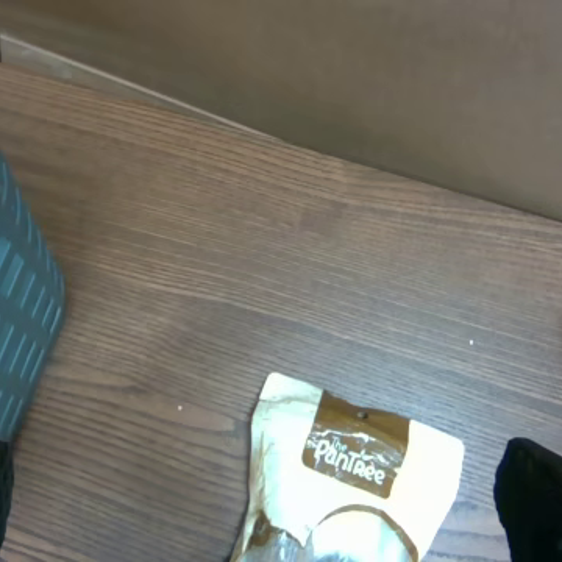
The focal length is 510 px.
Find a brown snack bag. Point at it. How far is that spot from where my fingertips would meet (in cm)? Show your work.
Where the fingertips would meet: at (243, 461), depth ≈ 9.5 cm
Brown snack bag: at (356, 469), depth ≈ 35.7 cm
Ahead = object depth − fingertip depth = 35.7 − 9.5 = 26.2 cm
Right of the fingertips ≈ 7.7 cm
Down from the fingertips ≈ 9.8 cm
Total distance = √(ahead² + right² + down²) = √(26.2² + 7.7² + 9.8²) = 29.0 cm
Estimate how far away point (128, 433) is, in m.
0.386
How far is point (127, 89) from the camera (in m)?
0.539
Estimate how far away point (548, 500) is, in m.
0.080
